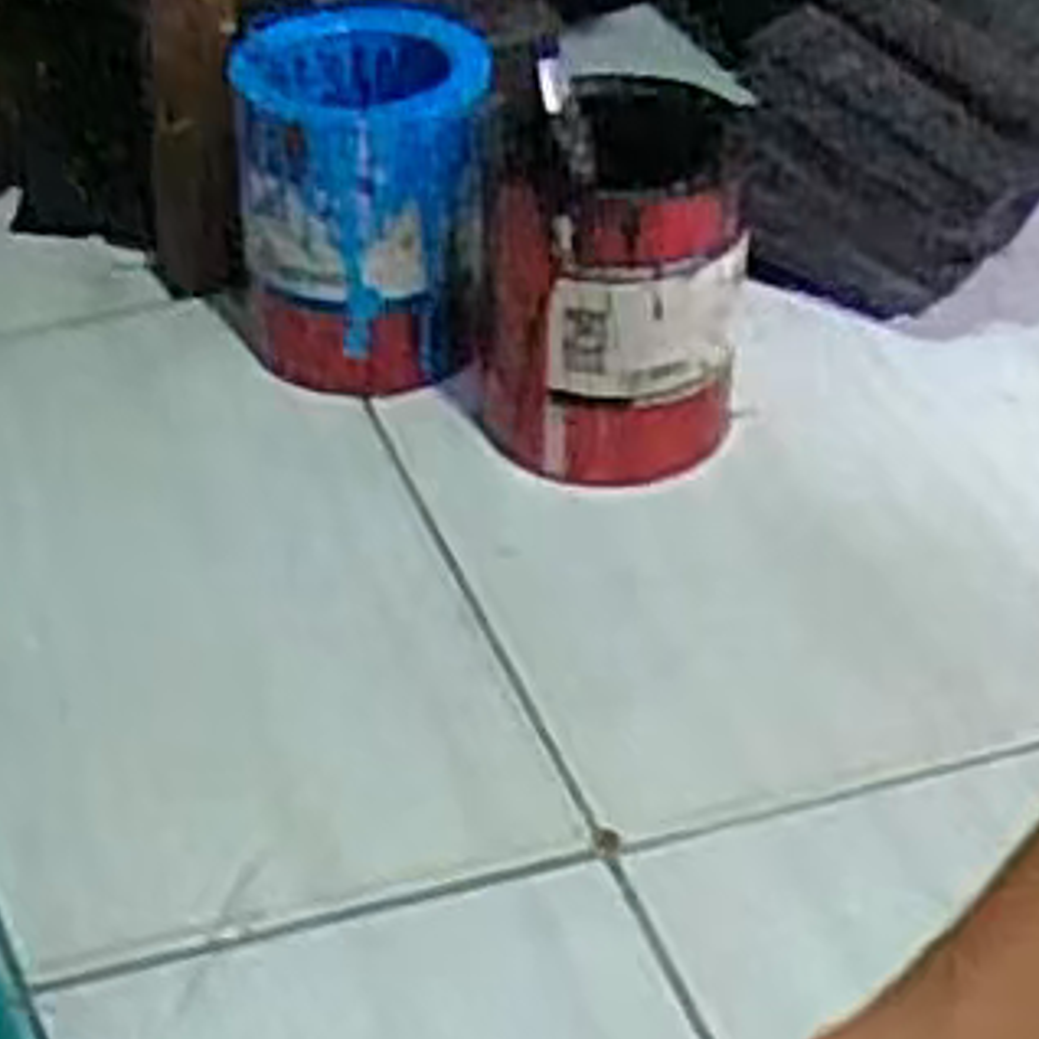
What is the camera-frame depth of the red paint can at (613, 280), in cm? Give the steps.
Opposite edges: (626, 75), (599, 487)
True size parallel to the image plane ~ 17.0 cm
Apparent size = sqrt((626 - 599)**2 + (487 - 75)**2) = 413 px
Focal length ~ 1990 px
Distance from the camera = focal length * true size / apparent size = 1990 * 17.0 / 413 = 81.9 cm
